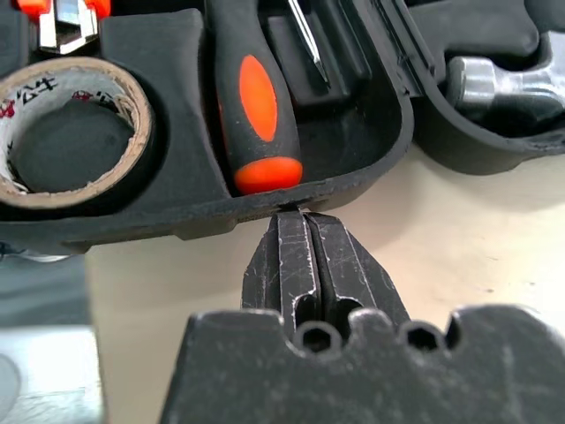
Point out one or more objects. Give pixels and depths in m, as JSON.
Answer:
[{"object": "screwdriver handle", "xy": [256, 115], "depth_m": 0.115}]

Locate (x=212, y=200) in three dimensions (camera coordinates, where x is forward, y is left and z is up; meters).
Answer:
(0.105, 0.020, 0.003)

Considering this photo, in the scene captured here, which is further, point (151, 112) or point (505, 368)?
point (151, 112)

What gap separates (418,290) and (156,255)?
0.092m

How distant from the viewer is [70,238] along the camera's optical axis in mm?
88

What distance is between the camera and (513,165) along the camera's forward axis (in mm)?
132

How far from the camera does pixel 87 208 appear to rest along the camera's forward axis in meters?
0.098

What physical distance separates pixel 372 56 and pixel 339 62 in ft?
0.043

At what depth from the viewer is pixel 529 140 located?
0.123 metres

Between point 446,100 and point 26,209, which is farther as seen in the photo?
point 446,100

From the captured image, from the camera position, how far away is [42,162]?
0.369 feet

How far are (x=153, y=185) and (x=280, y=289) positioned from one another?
0.183 feet

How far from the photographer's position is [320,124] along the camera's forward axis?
14.2 centimetres

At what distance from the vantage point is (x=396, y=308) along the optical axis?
0.064 metres

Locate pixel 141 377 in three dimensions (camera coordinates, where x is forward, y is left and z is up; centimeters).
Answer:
(11.0, 4.4, -5.3)

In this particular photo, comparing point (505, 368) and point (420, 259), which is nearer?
point (505, 368)

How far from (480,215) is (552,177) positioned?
36mm

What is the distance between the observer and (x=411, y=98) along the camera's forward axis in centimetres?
12.8
